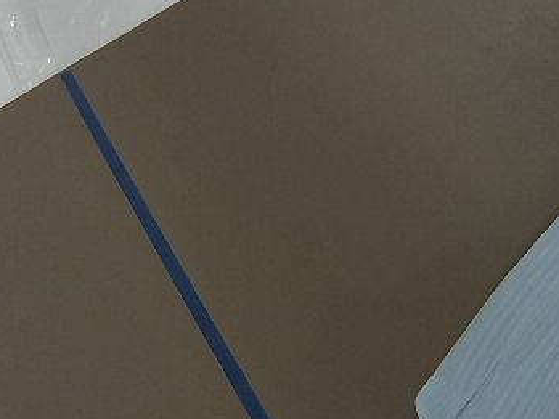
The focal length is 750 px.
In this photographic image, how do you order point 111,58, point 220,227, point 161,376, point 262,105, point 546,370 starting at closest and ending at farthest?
1. point 546,370
2. point 161,376
3. point 220,227
4. point 262,105
5. point 111,58

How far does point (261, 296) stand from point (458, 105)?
199 millimetres

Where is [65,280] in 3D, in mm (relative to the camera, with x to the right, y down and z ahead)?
(-153, 51, 544)

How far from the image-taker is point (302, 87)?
574 millimetres

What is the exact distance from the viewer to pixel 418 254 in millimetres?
495

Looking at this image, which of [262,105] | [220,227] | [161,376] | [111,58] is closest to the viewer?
[161,376]

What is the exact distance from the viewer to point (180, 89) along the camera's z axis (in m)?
0.60

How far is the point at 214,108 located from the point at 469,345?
0.27 meters

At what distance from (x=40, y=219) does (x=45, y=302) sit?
2.69 inches

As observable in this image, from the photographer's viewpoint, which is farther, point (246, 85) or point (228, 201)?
point (246, 85)

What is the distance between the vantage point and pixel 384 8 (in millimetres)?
590

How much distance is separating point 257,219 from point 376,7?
20.1 cm

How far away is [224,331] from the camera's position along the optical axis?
0.50 m

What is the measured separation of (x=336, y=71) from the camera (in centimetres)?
57.4

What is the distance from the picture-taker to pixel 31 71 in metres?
0.78

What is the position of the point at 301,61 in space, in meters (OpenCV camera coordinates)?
(0.017, -0.116, 0.585)

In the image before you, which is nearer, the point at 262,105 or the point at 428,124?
the point at 428,124

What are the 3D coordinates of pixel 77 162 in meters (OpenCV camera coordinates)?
(-0.156, -0.036, 0.587)

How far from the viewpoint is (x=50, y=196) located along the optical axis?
0.58 meters

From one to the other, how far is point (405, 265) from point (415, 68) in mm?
160

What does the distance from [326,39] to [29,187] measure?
10.15 inches

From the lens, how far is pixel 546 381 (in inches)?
17.35
